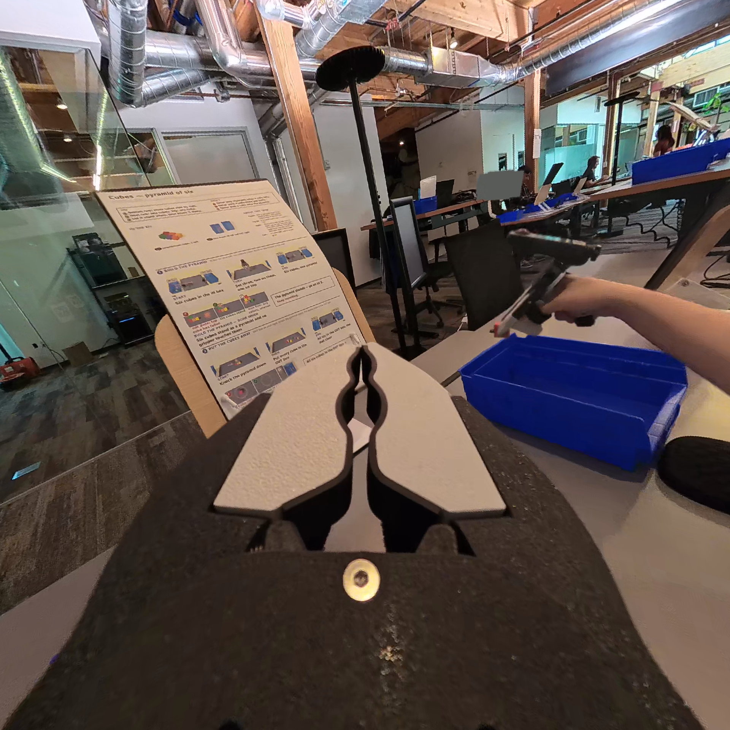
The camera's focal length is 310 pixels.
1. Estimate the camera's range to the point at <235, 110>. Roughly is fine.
349 cm
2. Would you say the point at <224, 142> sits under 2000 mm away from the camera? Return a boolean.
false
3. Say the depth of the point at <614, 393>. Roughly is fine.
58 cm
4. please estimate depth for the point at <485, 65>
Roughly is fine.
460 cm
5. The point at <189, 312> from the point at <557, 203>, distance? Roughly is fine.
542 cm
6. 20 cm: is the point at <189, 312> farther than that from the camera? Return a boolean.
true
